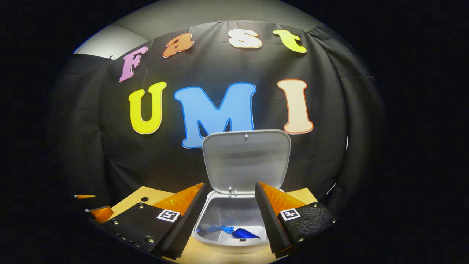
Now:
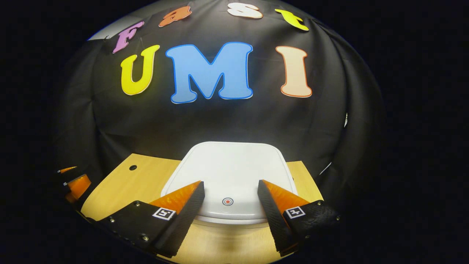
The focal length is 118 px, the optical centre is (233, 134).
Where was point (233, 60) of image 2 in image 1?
[238, 104]
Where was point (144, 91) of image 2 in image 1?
[155, 132]
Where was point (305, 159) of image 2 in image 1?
[310, 185]
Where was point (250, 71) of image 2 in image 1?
[255, 113]
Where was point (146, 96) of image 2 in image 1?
[156, 137]
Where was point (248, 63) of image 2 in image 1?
[253, 105]
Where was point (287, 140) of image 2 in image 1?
[292, 173]
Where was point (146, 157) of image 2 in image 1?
[157, 191]
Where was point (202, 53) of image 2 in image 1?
[208, 97]
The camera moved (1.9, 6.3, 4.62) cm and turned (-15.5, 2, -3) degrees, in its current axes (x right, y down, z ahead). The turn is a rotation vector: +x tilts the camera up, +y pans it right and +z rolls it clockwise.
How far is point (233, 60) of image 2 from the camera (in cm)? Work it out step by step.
Same point in image 1: (238, 104)
Lens distortion: too large to triangulate
Depth ≈ 39.0 cm
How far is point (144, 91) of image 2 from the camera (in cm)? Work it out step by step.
Same point in image 1: (155, 132)
Lens distortion: too large to triangulate
Depth ≈ 39.6 cm
